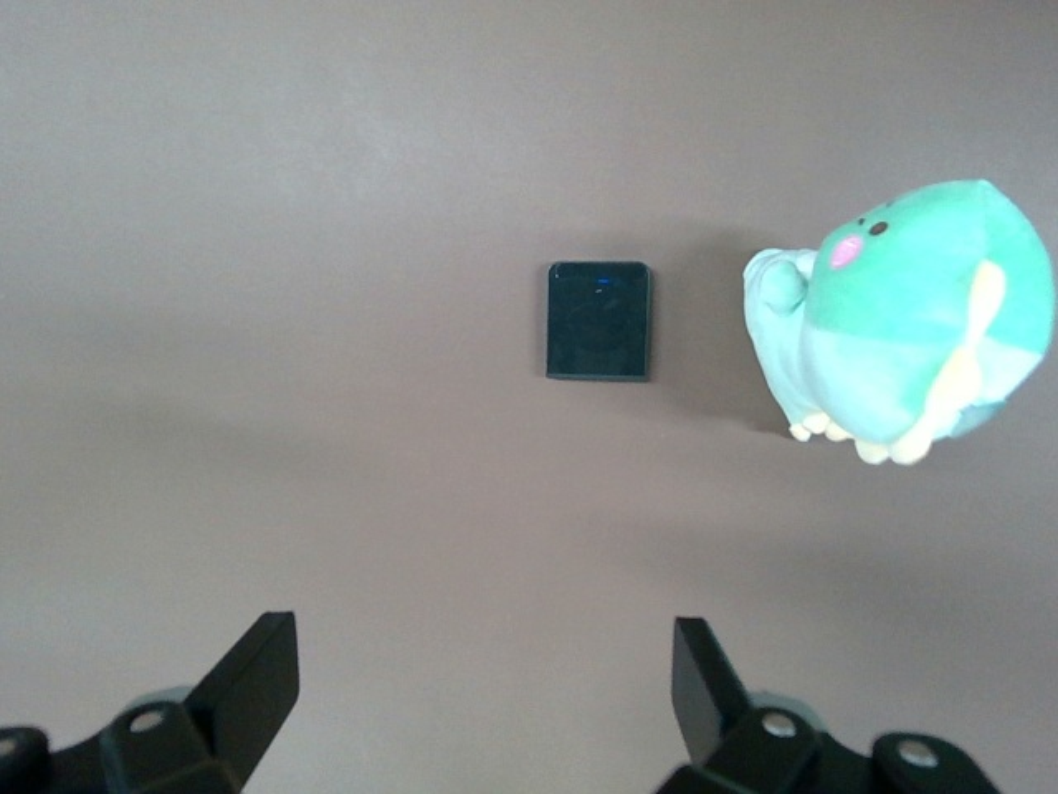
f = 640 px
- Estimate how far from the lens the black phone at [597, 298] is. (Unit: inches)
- About 17.7 in
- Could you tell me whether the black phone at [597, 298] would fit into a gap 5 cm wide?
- No
